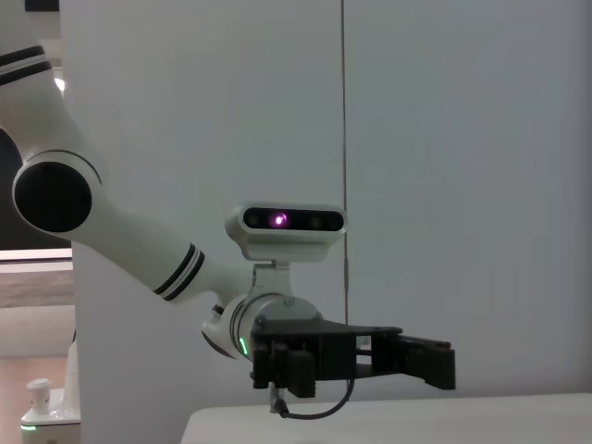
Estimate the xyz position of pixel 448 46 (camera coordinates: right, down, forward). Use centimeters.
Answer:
(20.3, -24.6, 78.5)

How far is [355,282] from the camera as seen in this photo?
0.81 meters

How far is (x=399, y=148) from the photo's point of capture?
31.33 inches

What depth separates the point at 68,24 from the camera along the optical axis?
0.73 metres

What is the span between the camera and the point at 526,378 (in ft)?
2.84

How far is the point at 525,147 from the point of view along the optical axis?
82.5 centimetres

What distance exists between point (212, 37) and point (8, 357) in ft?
11.16

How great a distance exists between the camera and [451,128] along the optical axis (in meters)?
0.81

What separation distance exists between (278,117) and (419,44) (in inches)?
8.65

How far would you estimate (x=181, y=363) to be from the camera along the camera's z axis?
2.673ft

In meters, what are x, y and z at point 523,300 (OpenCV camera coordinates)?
(0.333, 0.116, 0.851)

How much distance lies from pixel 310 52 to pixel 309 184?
178 millimetres

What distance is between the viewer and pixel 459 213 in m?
0.82

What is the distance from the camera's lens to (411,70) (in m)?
0.78

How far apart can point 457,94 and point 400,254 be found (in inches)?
9.51

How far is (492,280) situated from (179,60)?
0.54 metres

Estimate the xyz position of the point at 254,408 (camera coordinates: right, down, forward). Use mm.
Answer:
(-68, 264, 802)

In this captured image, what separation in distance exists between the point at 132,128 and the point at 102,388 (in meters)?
0.37
